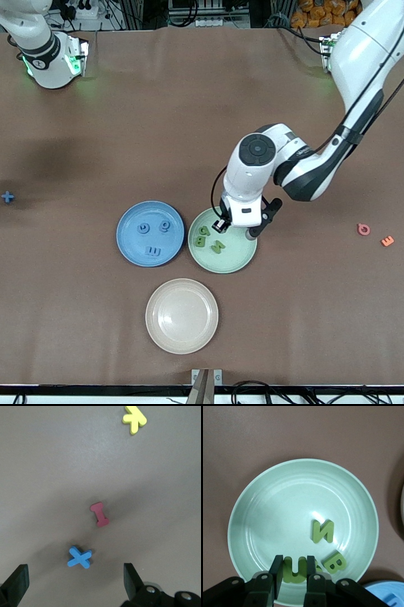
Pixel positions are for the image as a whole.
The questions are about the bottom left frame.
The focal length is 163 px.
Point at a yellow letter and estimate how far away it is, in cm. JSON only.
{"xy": [134, 417], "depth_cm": 19.2}
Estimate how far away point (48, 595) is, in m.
0.25
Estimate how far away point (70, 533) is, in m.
0.23
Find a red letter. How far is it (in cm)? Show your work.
Position in the image: (99, 514)
Opposite edges: (95, 503), (104, 526)
Span in pixels = √((104 − 95)² + (526 − 503)²) = 25 px
True span ≈ 3.4 cm
Distance = focal length × true span ÷ span in pixels = 163 × 3.4 ÷ 25 = 22.2 cm
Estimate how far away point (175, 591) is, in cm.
24.3
